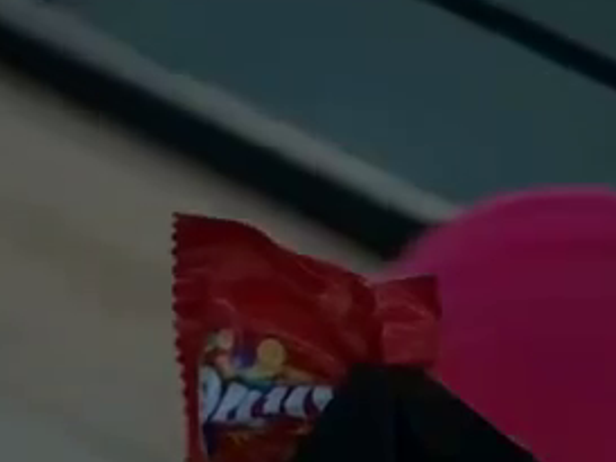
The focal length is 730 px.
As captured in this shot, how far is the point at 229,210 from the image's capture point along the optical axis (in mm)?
339

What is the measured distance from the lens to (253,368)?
0.114 meters

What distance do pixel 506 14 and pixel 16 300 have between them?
4.870ft

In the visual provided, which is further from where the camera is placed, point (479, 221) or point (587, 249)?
point (587, 249)

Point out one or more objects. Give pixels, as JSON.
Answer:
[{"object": "red wrapped candy", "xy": [260, 388]}]

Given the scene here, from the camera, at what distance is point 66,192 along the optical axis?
1.091ft

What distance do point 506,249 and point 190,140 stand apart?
0.524ft

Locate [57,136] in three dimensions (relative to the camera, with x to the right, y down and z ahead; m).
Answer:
(-0.116, -0.043, 0.344)

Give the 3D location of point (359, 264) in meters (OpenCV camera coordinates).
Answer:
(0.024, 0.016, 0.337)

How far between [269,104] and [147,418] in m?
1.146

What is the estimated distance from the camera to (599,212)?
239 millimetres

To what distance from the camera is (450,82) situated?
1.488 metres

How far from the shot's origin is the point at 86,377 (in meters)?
0.298

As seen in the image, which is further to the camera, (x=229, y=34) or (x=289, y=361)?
(x=229, y=34)

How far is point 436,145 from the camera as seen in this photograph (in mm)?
1417

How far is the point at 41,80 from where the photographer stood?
35.1cm

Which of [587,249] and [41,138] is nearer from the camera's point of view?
[587,249]
